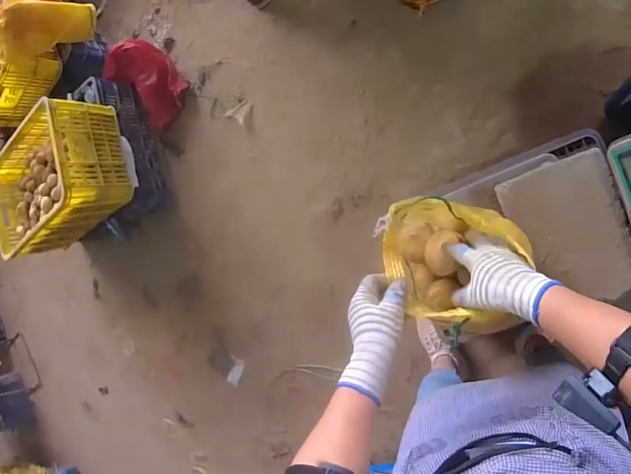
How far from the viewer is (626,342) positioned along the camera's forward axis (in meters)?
0.301

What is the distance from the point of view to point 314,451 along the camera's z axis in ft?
1.302

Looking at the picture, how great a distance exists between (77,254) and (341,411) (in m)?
1.837

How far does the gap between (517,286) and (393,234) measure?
0.571ft

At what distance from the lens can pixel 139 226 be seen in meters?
1.581

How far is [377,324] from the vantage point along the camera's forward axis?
48.5 centimetres

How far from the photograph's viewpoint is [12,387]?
2352 millimetres

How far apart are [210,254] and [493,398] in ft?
3.566

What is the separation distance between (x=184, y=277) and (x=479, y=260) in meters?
1.250

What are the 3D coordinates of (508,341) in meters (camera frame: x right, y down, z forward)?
(0.505, 0.276, 1.084)

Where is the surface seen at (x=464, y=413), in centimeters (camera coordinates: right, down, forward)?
(21.6, 26.3, 60.2)

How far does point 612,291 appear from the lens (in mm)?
572

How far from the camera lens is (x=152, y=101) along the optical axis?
154.4 centimetres

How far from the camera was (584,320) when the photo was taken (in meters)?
0.352

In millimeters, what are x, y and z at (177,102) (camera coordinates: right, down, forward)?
(-503, -478, 1510)

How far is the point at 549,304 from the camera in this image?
0.380m
